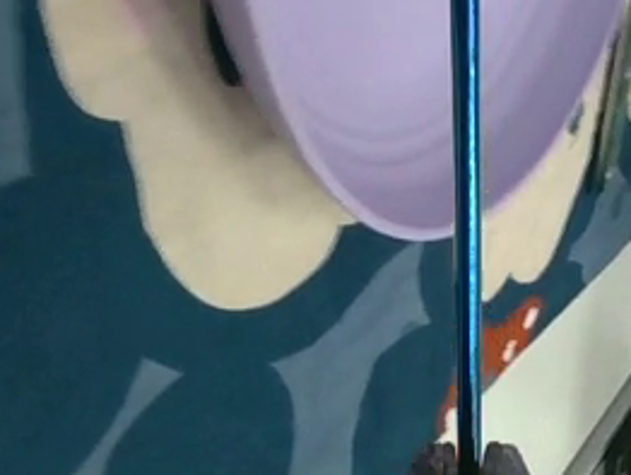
Measured from the camera, the point at <181, 143> is 198 millimetres away.
Measured from the camera, the point at <427, 206> is 244 millimetres away.
Measured from the camera, the point at <116, 461> is 208 millimetres away.
Measured from the camera, the point at <608, 386> is 546 millimetres away.
Measured from the camera, the point at <408, 370> is 309 millimetres away.
Measured from the camera, the point at <531, 444> is 452 millimetres away.
The distance between the lens and the point at <323, 280> is 254 millimetres.
